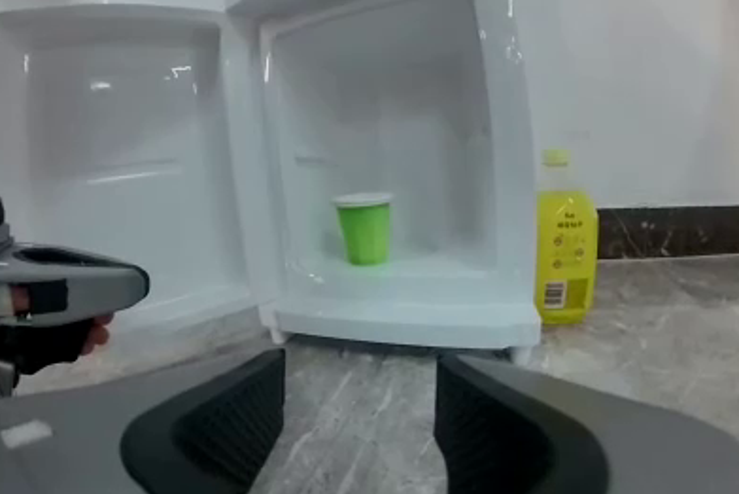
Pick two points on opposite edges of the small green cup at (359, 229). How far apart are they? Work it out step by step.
Real size ≈ 5.8 cm
Edge pixels: (341, 229), (390, 229)
Size in the image = 390 - 341 = 49 px
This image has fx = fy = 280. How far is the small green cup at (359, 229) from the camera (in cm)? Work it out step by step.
Depth = focal length * real size / size in the image = 280 * 5.8 / 49 = 33.1 cm
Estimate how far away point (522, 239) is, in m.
0.246
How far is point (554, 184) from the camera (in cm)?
29.5
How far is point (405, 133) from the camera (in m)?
0.422
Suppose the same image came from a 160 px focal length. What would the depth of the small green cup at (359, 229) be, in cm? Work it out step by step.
Depth = focal length * real size / size in the image = 160 * 5.8 / 49 = 18.9 cm
